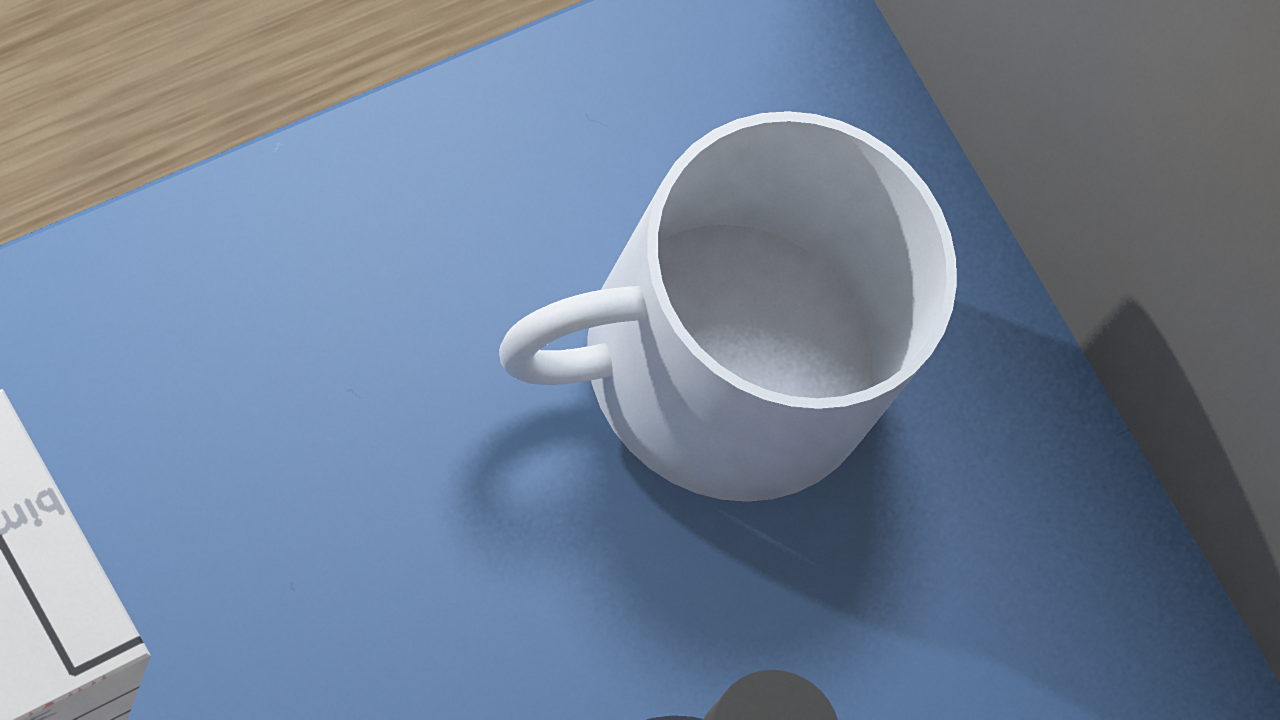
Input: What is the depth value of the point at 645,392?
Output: 111.3 centimeters
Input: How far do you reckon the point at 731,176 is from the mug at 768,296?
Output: 4.8 centimeters
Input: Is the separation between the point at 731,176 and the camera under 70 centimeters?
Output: no
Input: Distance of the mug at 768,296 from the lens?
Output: 117.0 centimeters
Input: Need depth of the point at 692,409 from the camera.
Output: 109.8 centimeters
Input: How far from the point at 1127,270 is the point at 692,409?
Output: 14.3 centimeters
